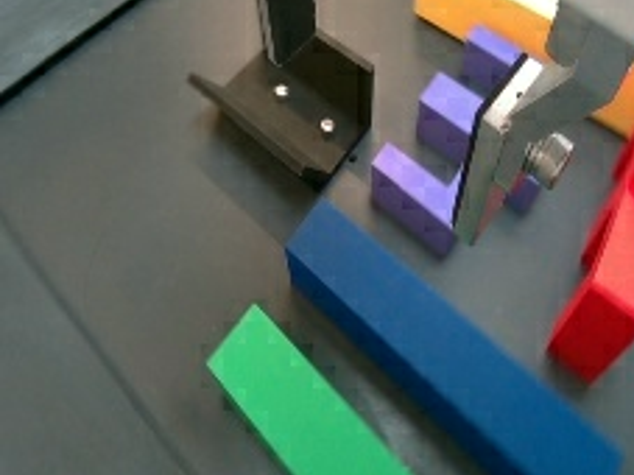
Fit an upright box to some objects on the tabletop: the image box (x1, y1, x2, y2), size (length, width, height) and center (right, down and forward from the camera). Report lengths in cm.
- purple block: [371, 142, 458, 257]; [6.7, 2.7, 3.0]; [7.1, -2.3, 30.9] cm
- purple block: [416, 73, 483, 165]; [4.4, 3.4, 3.0]; [10.5, -7.4, 33.9] cm

